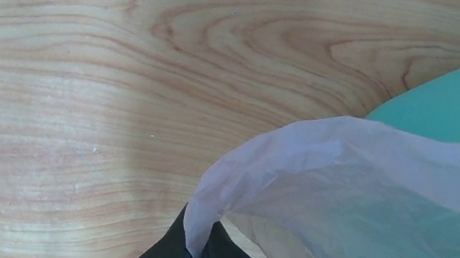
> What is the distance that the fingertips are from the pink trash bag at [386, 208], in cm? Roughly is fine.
10
